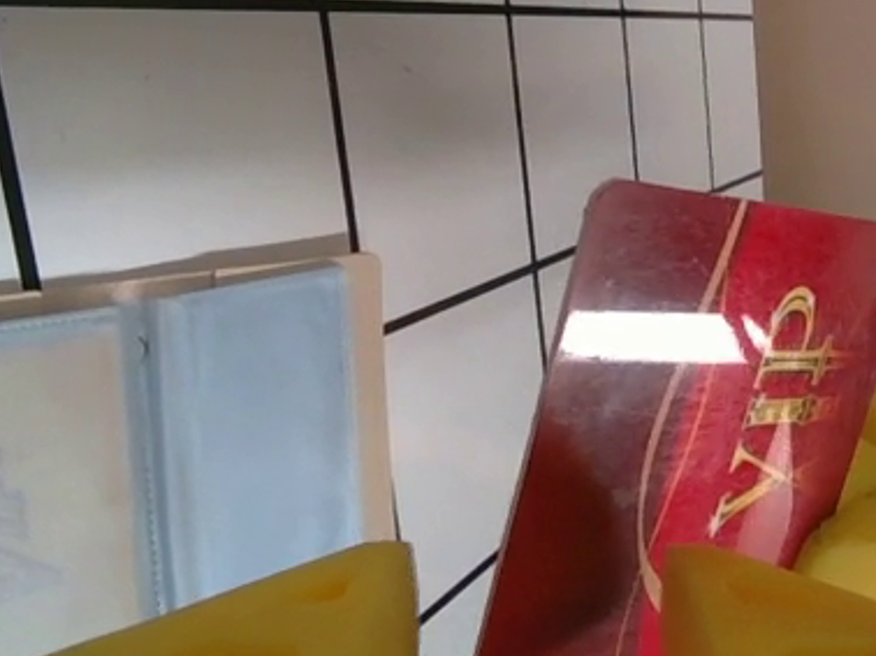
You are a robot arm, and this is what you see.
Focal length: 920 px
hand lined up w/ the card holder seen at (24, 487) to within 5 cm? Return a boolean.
false
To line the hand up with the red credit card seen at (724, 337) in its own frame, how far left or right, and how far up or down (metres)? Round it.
It's 0.02 m right and 0.02 m up in the gripper's frame.
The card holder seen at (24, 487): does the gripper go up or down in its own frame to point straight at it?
In gripper coordinates, pointing straight at the card holder seen at (24, 487) requires the gripper to move down.
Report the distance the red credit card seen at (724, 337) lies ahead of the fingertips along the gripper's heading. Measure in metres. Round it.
That'd be 0.01 m.
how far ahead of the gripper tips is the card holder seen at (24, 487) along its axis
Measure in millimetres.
Estimated 74 mm.
